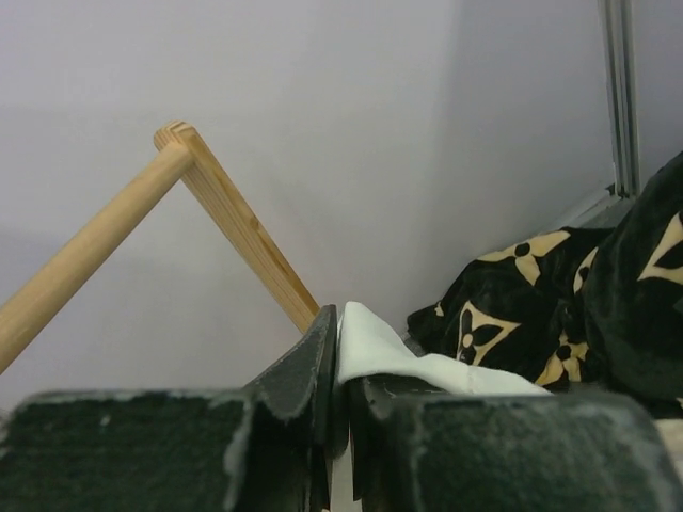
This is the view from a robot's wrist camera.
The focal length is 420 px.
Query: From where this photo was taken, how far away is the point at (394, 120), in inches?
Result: 24.7 in
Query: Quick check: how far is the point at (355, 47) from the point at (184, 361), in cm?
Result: 58.0 cm
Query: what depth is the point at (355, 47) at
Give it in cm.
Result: 56.3 cm
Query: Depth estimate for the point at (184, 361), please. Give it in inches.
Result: 28.7 in
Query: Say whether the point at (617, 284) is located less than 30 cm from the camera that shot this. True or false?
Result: False
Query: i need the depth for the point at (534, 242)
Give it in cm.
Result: 75.8 cm
